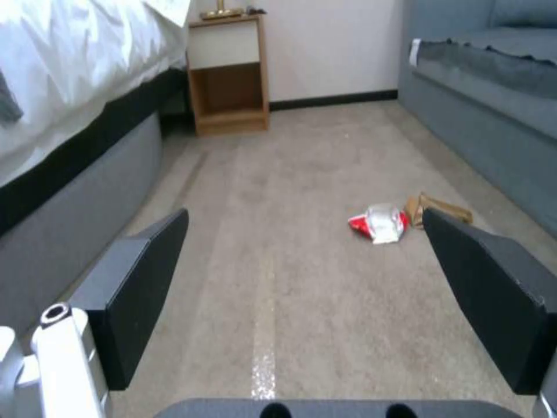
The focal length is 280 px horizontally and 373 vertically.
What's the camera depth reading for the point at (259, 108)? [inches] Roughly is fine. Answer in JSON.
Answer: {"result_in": 64}
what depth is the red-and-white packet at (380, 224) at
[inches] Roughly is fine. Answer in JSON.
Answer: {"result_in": 30}
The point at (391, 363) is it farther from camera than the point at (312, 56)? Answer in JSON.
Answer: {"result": false}
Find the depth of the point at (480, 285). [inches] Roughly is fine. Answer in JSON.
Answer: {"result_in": 3}
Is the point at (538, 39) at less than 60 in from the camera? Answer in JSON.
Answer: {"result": true}
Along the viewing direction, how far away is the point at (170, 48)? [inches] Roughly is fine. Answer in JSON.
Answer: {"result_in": 49}
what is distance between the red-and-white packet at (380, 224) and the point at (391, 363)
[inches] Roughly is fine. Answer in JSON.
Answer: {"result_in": 13}
